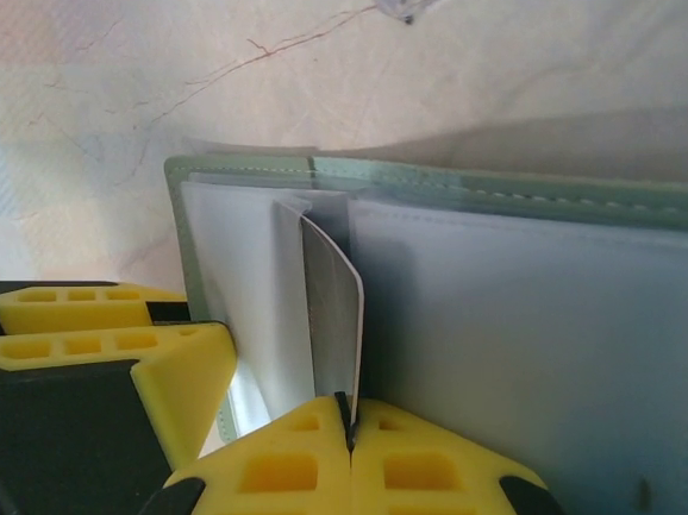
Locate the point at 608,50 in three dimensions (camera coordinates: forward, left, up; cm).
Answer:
(6.3, -3.6, 2.8)

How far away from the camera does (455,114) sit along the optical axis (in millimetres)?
81

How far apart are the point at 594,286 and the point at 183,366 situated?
9.7 centimetres

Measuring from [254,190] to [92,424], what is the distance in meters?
0.07

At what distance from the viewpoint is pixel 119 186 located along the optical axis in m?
0.18

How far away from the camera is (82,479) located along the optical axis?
0.10 meters

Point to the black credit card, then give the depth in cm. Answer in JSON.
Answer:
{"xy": [332, 309], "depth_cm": 10.3}

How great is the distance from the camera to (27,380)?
9.5 cm

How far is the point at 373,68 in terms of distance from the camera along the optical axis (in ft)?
0.29

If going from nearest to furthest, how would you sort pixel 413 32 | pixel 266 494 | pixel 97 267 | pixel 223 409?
pixel 266 494 → pixel 413 32 → pixel 223 409 → pixel 97 267

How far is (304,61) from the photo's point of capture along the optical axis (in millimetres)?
100

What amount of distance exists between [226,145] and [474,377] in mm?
88

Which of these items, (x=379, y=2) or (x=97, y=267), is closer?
(x=379, y=2)

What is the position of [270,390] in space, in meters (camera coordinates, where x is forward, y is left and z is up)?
(0.139, 0.022, -0.040)

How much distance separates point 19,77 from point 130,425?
0.666 ft

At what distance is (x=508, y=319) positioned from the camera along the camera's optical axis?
0.244ft

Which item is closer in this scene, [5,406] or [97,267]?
[5,406]

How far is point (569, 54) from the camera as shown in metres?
0.07
